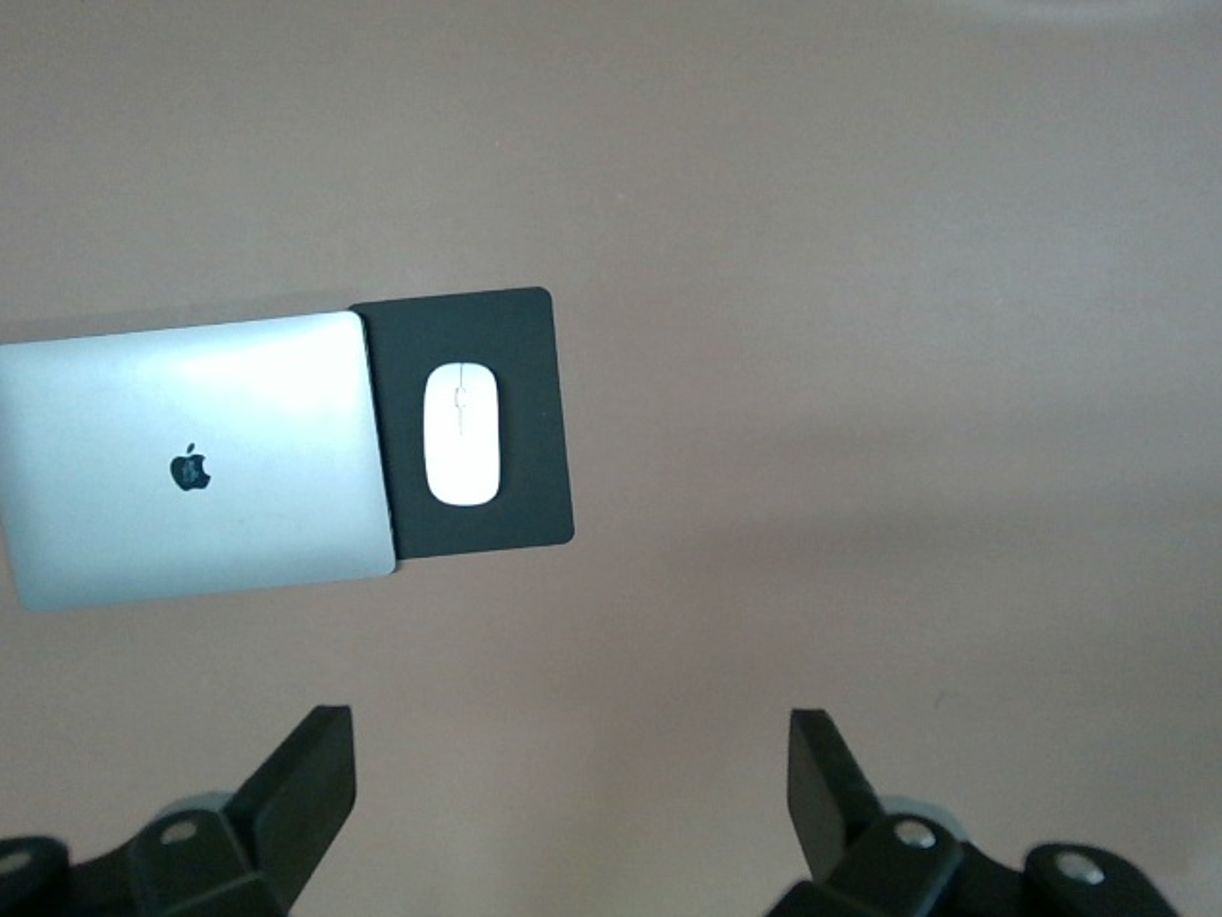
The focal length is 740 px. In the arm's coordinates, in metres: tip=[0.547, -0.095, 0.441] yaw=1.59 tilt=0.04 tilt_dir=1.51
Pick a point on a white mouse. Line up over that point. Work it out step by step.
White mouse: pixel (461, 392)
Going straight down, the gripper lands at: (581, 493)
Gap right in the picture ≈ -0.091 m
Gap up in the picture ≈ 0.084 m
Picture right, in the arm's axes = (cos(yaw), sin(yaw)) = (cos(1.59), sin(1.59)) = (-0.019, 1.000)
Picture up, in the arm's axes = (-sin(yaw), cos(yaw)) = (-1.000, -0.019)
Move = gap right × picture right + gap up × picture up = -0.091 × (-0.019, 1.000) + 0.084 × (-1.000, -0.019) = (-0.082, -0.093) m
Goal = tip + move = (0.547, -0.095) + (-0.082, -0.093) = (0.465, -0.188) m
Length of the move = √((-0.082)² + (-0.093)²) = 0.124 m
Lined up before moving (within 0.02 m)? 0.124 ≥ 0.02, so no
